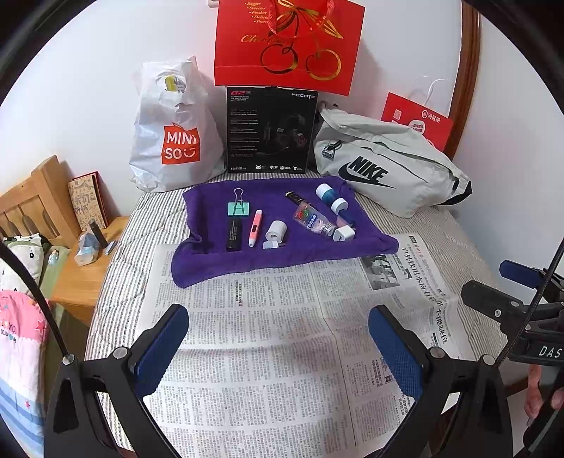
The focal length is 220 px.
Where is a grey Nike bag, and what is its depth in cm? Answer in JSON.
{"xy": [384, 172], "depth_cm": 43.9}
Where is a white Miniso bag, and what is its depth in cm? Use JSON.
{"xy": [173, 134], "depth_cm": 36.8}
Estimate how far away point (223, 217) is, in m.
0.414
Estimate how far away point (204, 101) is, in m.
0.346
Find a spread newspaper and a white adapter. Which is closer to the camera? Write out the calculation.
Spread newspaper: at (268, 328), depth ~ 27.2 cm
White adapter: at (343, 234), depth ~ 37.1 cm
Comparison: 27.2 < 37.1
Closer to the camera: spread newspaper
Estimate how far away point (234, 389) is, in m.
0.207
